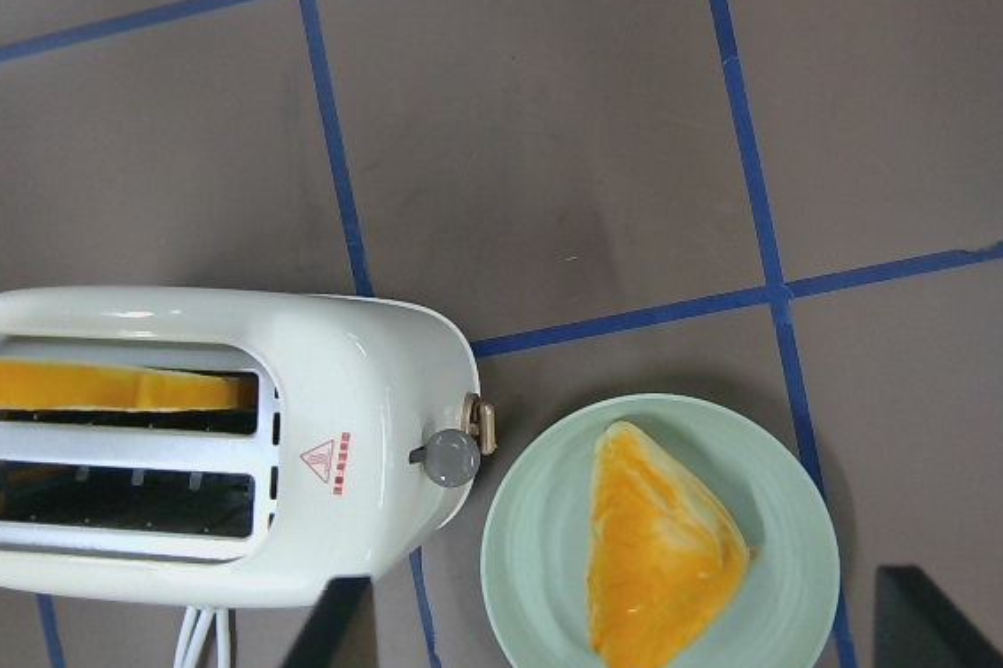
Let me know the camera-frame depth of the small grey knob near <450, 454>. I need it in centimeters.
That's 34.8 cm.
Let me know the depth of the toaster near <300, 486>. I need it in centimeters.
That's 33.0 cm.
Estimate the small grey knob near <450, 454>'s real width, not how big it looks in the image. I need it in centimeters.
Approximately 2.4 cm.
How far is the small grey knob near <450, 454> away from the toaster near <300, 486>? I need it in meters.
That's roughly 0.061 m.
